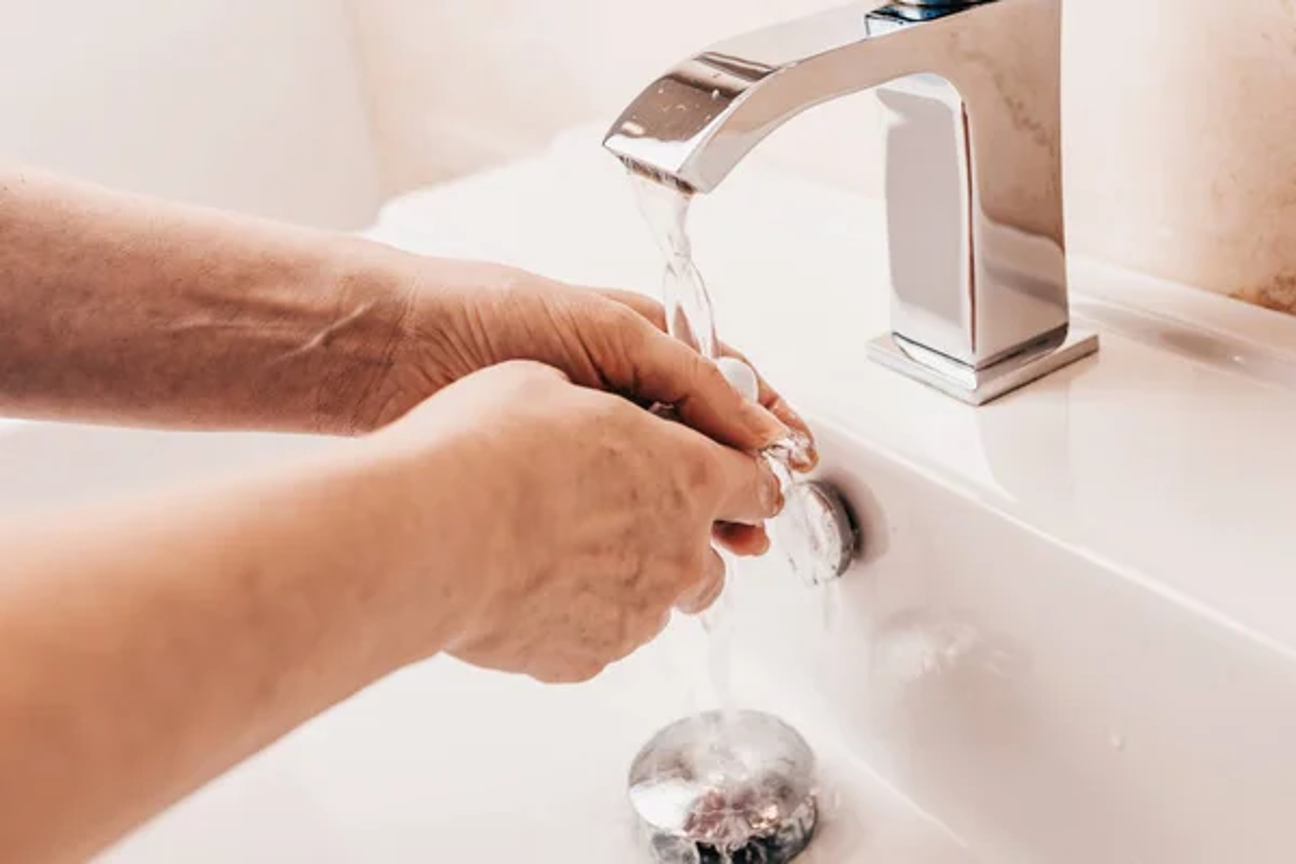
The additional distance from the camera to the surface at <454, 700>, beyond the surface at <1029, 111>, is 4.1 in.
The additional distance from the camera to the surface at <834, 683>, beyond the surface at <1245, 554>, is 5.2 in.
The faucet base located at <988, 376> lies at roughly 27.4 in from the camera.
